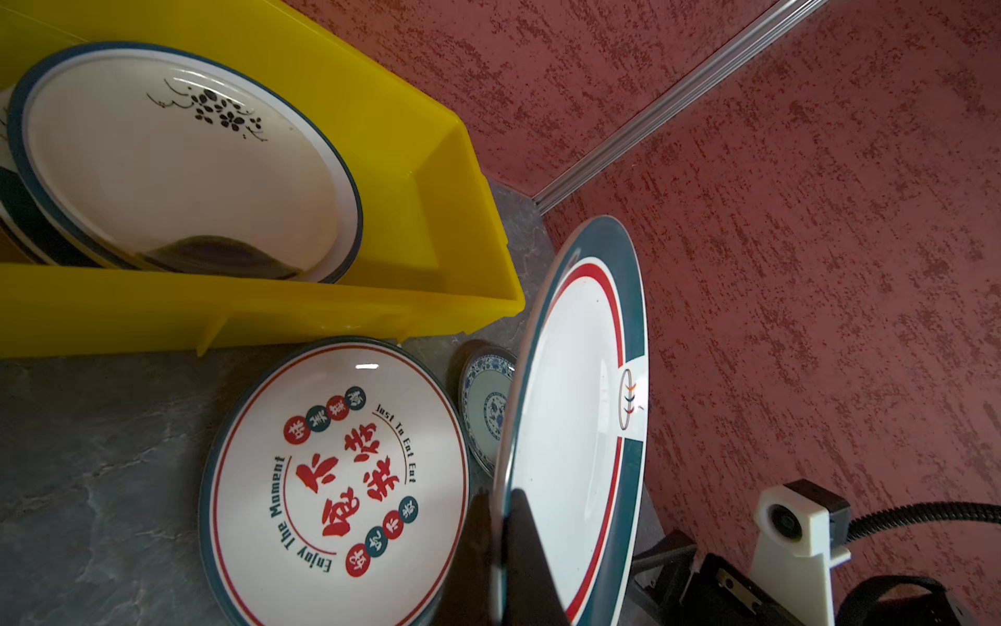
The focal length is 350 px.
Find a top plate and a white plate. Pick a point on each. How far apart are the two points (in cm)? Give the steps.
Top plate: pixel (179, 170), depth ~ 23.5 cm
White plate: pixel (321, 551), depth ~ 23.3 cm
Offset in the image plane ~ 25.5 cm
Depth offset = 23.5 - 23.3 = 0.2 cm
Total distance = sqrt(offset in the image plane**2 + depth offset**2) = sqrt(25.5**2 + 0.2**2) = 25.5 cm
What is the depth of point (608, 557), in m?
0.19
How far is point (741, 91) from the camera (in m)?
0.62
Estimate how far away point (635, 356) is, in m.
0.21
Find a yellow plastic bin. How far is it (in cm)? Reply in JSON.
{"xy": [432, 279], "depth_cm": 42.3}
